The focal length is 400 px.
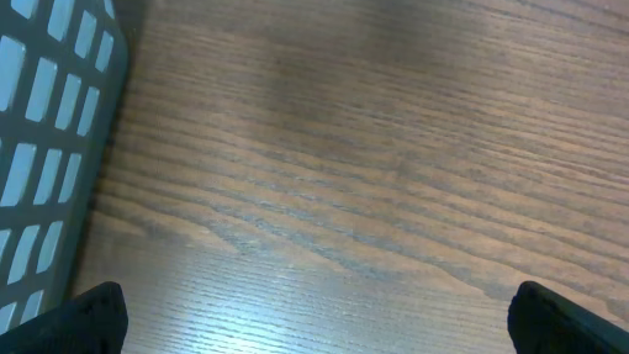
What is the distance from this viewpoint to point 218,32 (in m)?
0.27

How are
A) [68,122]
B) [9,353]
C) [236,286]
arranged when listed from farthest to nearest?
[236,286], [68,122], [9,353]

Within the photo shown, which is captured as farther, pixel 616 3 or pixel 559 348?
pixel 616 3

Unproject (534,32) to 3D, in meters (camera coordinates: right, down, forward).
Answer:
(0.151, -0.099, 0.269)

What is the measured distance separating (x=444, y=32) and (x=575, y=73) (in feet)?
0.31

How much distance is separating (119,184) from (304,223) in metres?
0.12

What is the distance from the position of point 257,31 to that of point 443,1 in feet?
0.42

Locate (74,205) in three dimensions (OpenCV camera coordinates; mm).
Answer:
(-135, 16, 225)

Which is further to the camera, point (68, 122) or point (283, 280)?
point (283, 280)

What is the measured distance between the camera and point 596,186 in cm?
26.2

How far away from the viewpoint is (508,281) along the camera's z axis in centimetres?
25.8

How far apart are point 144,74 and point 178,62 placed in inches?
0.93

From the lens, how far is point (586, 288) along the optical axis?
0.26 metres

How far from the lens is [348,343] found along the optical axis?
25.5 centimetres

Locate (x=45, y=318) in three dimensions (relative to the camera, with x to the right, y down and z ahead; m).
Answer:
(-0.050, 0.026, 0.074)

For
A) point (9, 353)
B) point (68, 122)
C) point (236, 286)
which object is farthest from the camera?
point (236, 286)

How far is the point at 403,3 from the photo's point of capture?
27.0cm

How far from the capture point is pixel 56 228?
206mm

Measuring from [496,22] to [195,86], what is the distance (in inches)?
8.24

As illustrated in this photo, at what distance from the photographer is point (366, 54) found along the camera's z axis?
10.52 inches

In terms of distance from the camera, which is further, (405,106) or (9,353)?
(405,106)

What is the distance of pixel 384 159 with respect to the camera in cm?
26.3

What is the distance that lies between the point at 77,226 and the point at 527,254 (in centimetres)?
28.2
